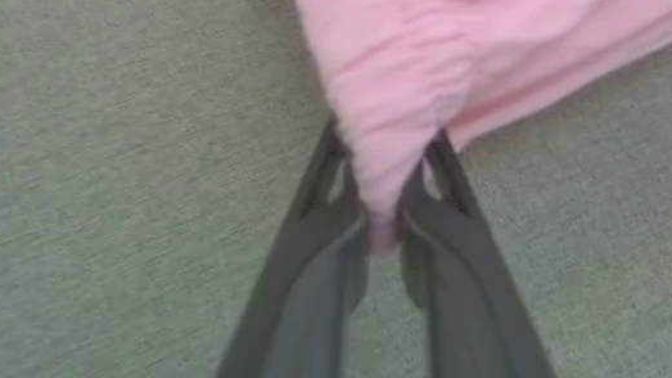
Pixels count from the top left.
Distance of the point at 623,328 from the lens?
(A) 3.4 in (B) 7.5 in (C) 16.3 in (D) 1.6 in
B
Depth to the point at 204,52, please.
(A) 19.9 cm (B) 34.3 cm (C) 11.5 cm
A
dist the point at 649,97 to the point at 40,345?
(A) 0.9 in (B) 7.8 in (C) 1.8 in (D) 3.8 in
B
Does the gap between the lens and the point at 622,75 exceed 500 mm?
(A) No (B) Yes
A
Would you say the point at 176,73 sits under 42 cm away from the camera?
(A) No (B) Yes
B
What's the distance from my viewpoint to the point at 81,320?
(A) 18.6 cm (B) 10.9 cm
A
